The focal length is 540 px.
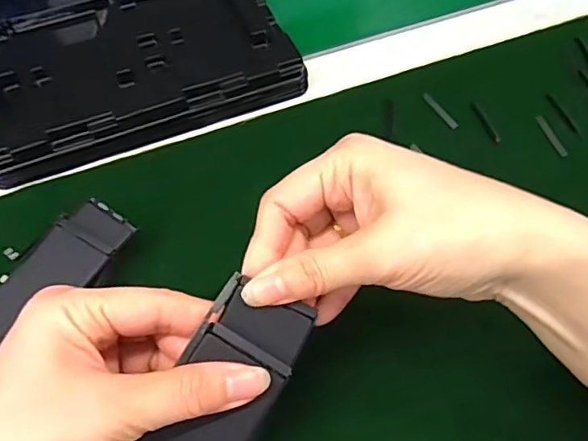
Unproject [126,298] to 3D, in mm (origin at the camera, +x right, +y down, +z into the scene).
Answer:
(-65, 31, 210)

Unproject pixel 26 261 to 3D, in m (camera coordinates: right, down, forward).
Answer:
(-0.147, 0.022, 0.296)

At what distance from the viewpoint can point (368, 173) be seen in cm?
20.8

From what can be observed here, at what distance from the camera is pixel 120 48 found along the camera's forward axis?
38.4 cm

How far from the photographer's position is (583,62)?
1.301 ft

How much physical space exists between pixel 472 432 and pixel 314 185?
144 millimetres

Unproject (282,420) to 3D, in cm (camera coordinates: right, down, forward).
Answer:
(-0.6, 9.7, 26.0)

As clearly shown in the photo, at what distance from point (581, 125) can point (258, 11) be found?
0.797ft

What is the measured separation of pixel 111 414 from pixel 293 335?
77 millimetres

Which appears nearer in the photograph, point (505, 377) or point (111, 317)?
point (111, 317)

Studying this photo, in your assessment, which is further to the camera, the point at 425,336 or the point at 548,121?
the point at 548,121

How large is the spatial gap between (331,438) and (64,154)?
23.4 cm

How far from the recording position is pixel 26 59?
15.21 inches

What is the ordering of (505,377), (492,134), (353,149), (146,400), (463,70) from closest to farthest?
(146,400)
(353,149)
(505,377)
(492,134)
(463,70)

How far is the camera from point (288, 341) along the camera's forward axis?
225 millimetres

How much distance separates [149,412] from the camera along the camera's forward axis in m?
0.190

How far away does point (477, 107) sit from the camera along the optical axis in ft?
1.233

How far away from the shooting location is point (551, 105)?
1.228ft

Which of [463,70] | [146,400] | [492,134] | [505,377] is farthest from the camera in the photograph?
[463,70]

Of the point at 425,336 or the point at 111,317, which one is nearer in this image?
the point at 111,317

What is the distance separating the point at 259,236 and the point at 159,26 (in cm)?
24.1

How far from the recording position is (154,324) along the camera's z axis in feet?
0.702

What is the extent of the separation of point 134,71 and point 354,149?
0.718ft
